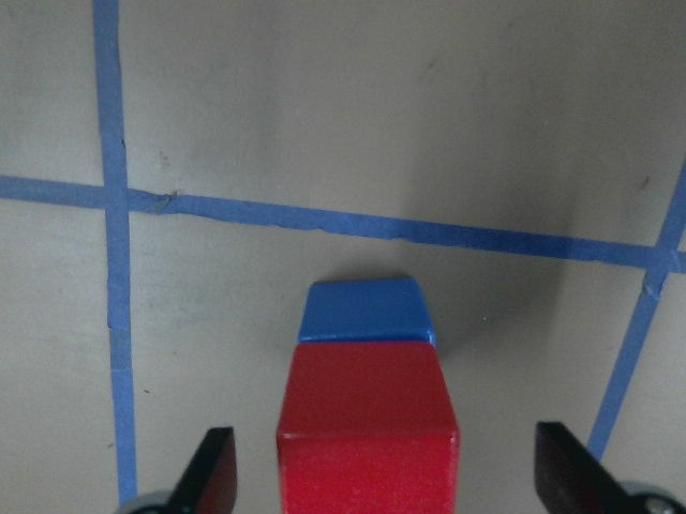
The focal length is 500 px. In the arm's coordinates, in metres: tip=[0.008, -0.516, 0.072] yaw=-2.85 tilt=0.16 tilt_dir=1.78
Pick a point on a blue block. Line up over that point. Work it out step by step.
Blue block: pixel (370, 310)
Spot straight below the gripper: (381, 436)
Offset right in the picture ≈ -0.002 m
Offset up in the picture ≈ 0.027 m
Picture right, in the arm's axes = (cos(yaw), sin(yaw)) = (cos(-2.85), sin(-2.85)) = (-0.958, -0.287)
Picture up, in the arm's axes = (-sin(yaw), cos(yaw)) = (0.287, -0.958)
Move = offset right × picture right + offset up × picture up = -0.002 × (-0.958, -0.287) + 0.027 × (0.287, -0.958) = (0.010, -0.025) m
Target = tip + move = (0.008, -0.516) + (0.010, -0.025) = (0.018, -0.541) m
Length of the move = √(0.010² + (-0.025)²) = 0.027 m
Already lined up (within 0.02 m)? 0.027 ≥ 0.02, so no
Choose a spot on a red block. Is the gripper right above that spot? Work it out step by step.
Red block: pixel (368, 436)
Spot straight below the gripper: (381, 436)
Offset right in the picture ≈ -0.006 m
Offset up in the picture ≈ 0.016 m
Picture right, in the arm's axes = (cos(yaw), sin(yaw)) = (cos(-2.85), sin(-2.85)) = (-0.958, -0.287)
Picture up, in the arm's axes = (-sin(yaw), cos(yaw)) = (0.287, -0.958)
Move = offset right × picture right + offset up × picture up = -0.006 × (-0.958, -0.287) + 0.016 × (0.287, -0.958) = (0.010, -0.014) m
Target = tip + move = (0.008, -0.516) + (0.010, -0.014) = (0.018, -0.530) m
Length of the move = √(0.010² + (-0.014)²) = 0.017 m
Lined up (within 0.02 m)? 0.017 < 0.02, so yes
